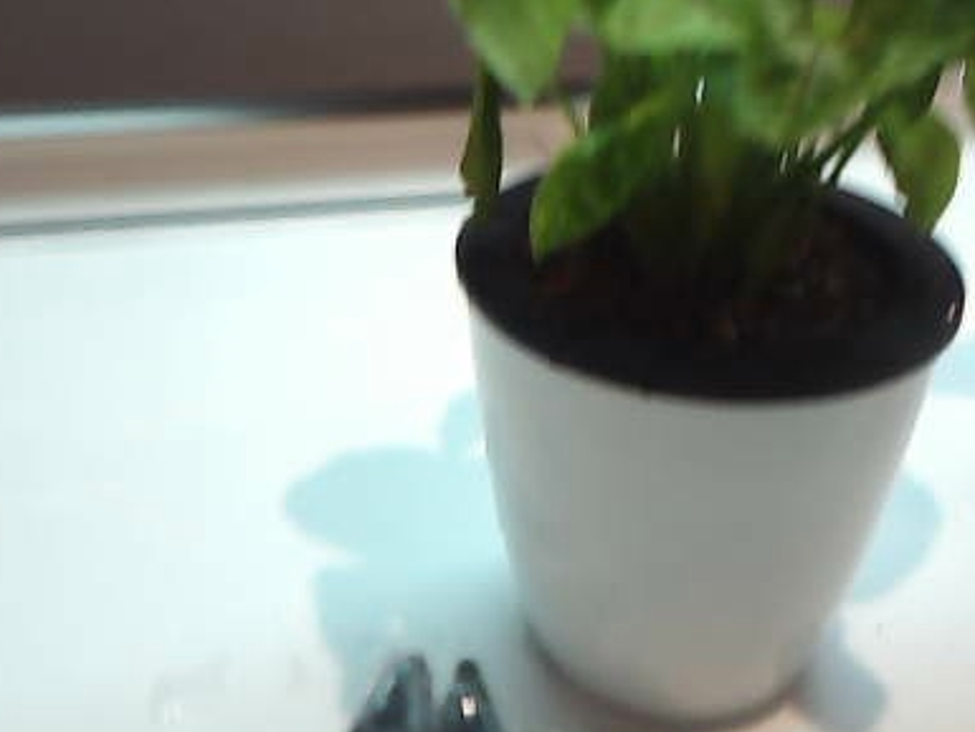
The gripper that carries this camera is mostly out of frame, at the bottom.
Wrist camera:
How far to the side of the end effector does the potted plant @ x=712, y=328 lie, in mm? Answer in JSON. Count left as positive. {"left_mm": -47}
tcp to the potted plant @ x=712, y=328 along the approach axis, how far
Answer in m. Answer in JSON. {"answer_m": 0.170}
